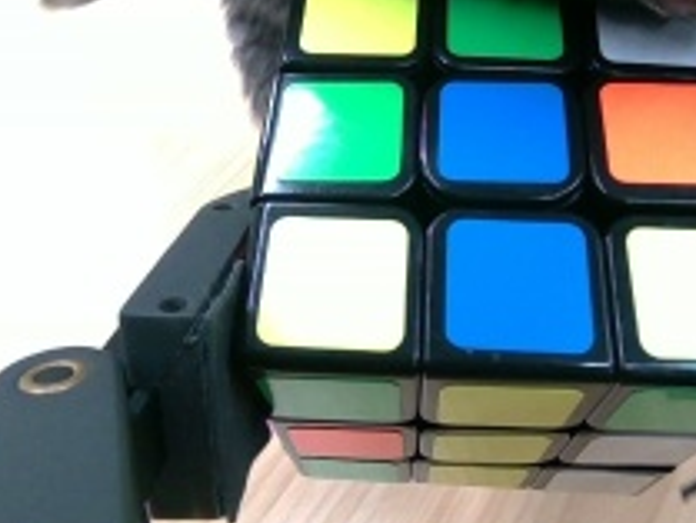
Measured from the camera, the spot at (84,454) is 2.4 inches away.
When the spot at (124,218) and the spot at (537,254) are compared by distance to the camera, the closer is the spot at (537,254).
In camera coordinates, the spot at (4,198) has a depth of 12.2 inches.
Straight-line distance, the spot at (384,341) to the spot at (387,74): 1.5 inches.
Seen from the camera, the spot at (387,74) lies at a depth of 3.7 inches.
The camera is separated from the spot at (454,248) by 3.2 inches.
The spot at (384,341) sits 3.0 inches from the camera.
From the spot at (4,198) to the spot at (84,454) it is 11.0 inches.
